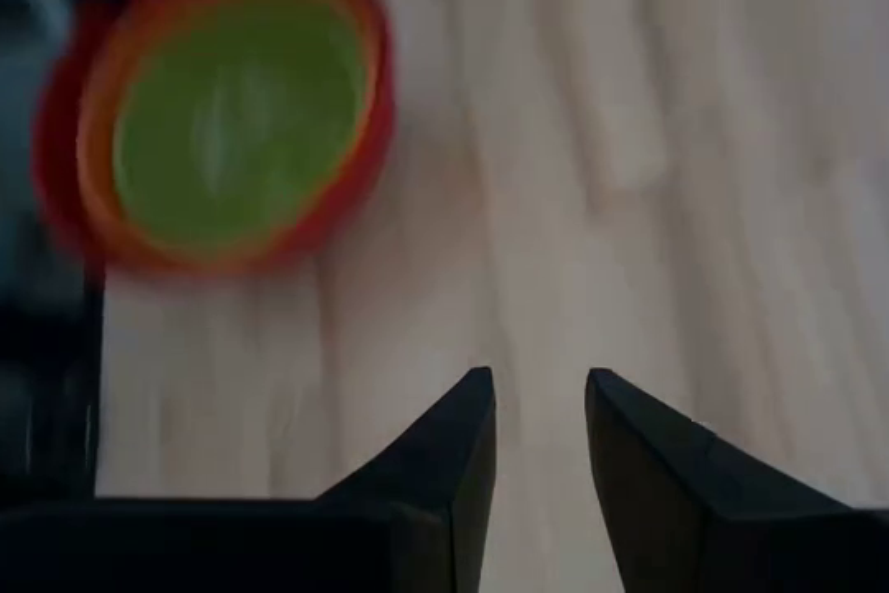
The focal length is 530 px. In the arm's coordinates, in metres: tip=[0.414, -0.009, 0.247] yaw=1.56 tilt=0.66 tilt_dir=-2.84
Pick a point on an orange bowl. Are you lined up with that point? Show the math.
Orange bowl: at (145, 35)
Spot straight below the gripper: (588, 426)
Error right in the picture ≈ -0.292 m
Error up in the picture ≈ 0.265 m
Picture right, in the arm's axes = (cos(yaw), sin(yaw)) = (cos(1.56), sin(1.56)) = (0.011, 1.000)
Picture up, in the arm's axes = (-sin(yaw), cos(yaw)) = (-1.000, 0.011)
Move = error right * picture right + error up * picture up = -0.292 * (0.011, 1.000) + 0.265 * (-1.000, 0.011) = (-0.268, -0.289) m
New position = tip + move = (0.414, -0.009) + (-0.268, -0.289) = (0.146, -0.298) m
Distance to move = sqrt((-0.268)^2 + (-0.289)^2) = 0.394 m
Lined up (within 0.02 m)? 0.394 >= 0.02, so no
